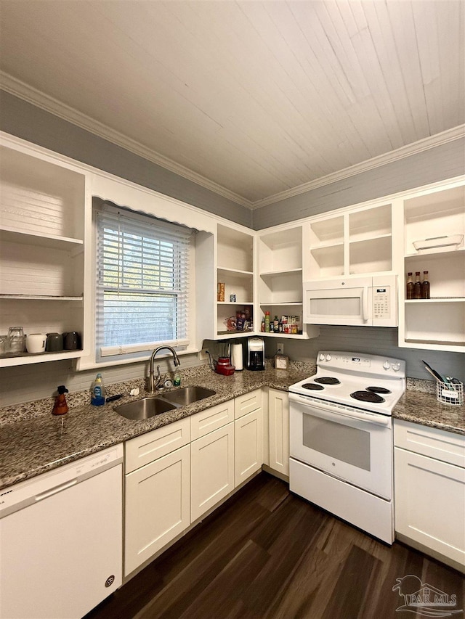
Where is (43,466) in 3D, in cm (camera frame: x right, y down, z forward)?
(-80, 66, 108)

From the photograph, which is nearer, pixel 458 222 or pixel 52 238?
pixel 52 238

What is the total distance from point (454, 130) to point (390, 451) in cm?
237

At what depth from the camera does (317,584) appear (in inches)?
56.5

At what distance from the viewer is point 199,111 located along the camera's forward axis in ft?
5.67

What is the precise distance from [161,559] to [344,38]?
121 inches

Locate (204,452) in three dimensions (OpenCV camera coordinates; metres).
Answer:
(-0.20, 1.01, 1.79)

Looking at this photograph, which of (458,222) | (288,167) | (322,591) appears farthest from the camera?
(288,167)

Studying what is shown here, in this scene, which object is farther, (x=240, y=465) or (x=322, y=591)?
(x=240, y=465)

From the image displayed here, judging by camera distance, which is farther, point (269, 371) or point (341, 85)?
point (269, 371)

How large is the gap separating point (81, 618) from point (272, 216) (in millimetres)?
3404

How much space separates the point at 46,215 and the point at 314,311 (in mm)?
2167

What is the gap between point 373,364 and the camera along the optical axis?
2.19 metres

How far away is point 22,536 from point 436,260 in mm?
2929

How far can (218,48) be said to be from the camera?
51.9 inches

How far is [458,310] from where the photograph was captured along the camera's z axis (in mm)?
1910

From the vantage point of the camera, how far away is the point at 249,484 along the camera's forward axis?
7.41ft

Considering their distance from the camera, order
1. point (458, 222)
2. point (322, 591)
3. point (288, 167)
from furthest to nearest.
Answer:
1. point (288, 167)
2. point (458, 222)
3. point (322, 591)

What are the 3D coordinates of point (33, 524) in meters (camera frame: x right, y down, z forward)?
(-0.83, 0.89, 1.06)

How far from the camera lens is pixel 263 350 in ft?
8.99

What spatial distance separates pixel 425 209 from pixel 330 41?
1389 millimetres

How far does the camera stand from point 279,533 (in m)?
1.77

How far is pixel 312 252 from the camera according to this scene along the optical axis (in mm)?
2518
